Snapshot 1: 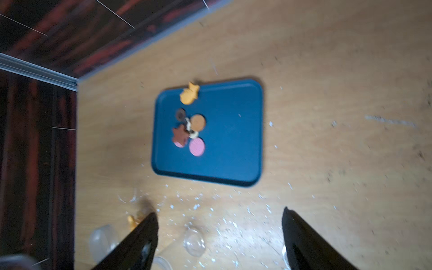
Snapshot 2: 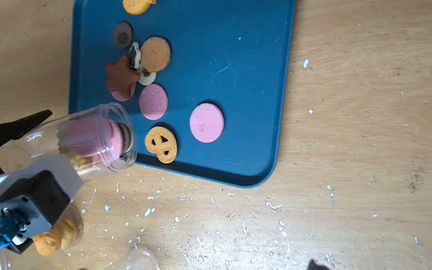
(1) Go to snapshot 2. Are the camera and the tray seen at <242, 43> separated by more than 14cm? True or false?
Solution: true
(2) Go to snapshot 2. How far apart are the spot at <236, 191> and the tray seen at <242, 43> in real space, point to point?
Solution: approx. 15.3cm
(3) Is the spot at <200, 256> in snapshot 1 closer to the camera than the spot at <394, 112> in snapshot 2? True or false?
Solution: false
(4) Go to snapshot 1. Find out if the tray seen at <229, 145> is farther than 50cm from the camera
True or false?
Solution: false
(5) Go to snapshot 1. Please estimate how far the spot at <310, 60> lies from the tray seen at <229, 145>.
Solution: approx. 23.0cm
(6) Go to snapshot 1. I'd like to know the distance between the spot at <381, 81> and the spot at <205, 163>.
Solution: approx. 36.2cm
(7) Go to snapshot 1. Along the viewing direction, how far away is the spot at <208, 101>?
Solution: approx. 38.2cm
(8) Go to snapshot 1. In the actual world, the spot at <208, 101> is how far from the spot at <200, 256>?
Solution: approx. 35.1cm
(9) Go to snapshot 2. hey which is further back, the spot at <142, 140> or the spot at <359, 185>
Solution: the spot at <142, 140>
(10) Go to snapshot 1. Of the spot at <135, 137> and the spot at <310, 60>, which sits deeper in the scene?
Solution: the spot at <135, 137>
